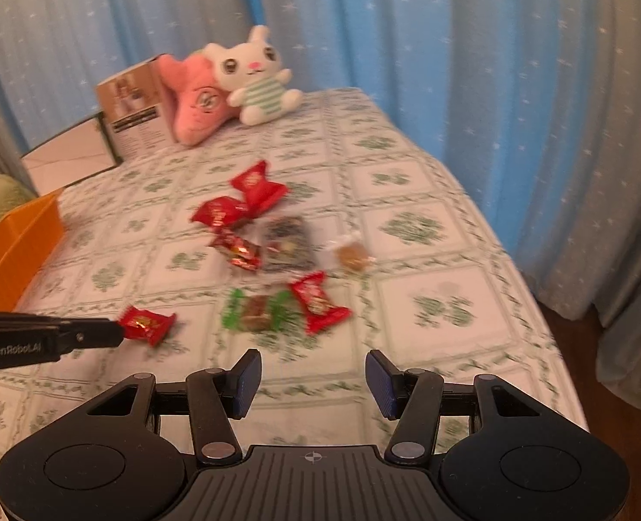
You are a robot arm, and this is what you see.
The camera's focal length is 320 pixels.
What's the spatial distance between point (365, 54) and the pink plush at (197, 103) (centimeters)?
40.8 centimetres.
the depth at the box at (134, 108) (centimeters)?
50.0 centimetres.
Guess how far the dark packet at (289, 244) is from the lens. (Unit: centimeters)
24.2 centimetres.
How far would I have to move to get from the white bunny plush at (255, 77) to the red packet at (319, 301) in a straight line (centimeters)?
44.6 centimetres.
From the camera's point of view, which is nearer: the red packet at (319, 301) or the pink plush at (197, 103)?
The red packet.
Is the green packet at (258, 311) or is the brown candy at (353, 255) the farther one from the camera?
The brown candy.
